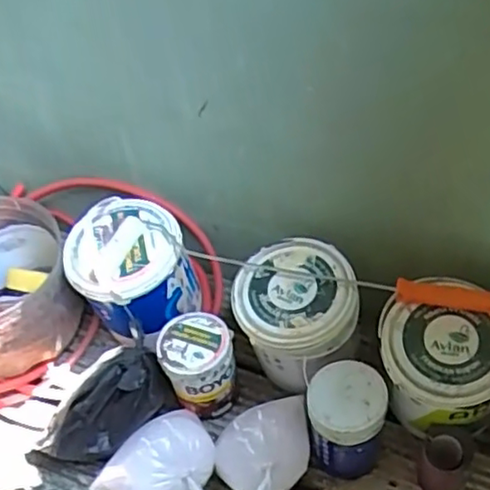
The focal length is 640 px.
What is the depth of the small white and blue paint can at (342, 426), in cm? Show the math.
Opposite edges: (347, 359), (347, 478)
Actual size ≈ 17.2 cm
Size in the image = 478 - 359 = 119 px
Depth = focal length · actual size / size in the image = 640 · 17.2 / 119 = 92.5 cm
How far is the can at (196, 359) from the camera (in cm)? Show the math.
Opposite edges: (203, 312), (203, 418)
Actual size ≈ 16.6 cm
Size in the image = 418 - 312 = 106 px
Depth = focal length · actual size / size in the image = 640 · 16.6 / 106 = 100.2 cm
